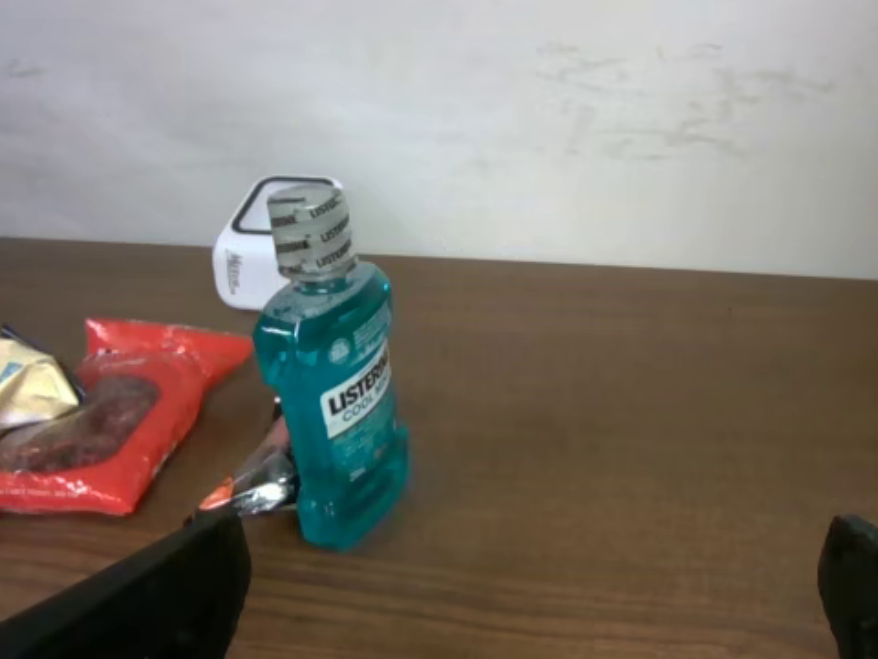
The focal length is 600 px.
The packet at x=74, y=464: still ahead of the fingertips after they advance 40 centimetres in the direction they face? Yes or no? No.
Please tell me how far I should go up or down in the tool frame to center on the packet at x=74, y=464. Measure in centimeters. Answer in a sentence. For the arm to point straight at the packet at x=74, y=464, its up/down shift in the gripper's own frame is 12.2 centimetres down.
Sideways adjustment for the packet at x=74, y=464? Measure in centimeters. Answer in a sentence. The arm's lateral step to align the jaws with the packet at x=74, y=464 is 24.0 centimetres left.
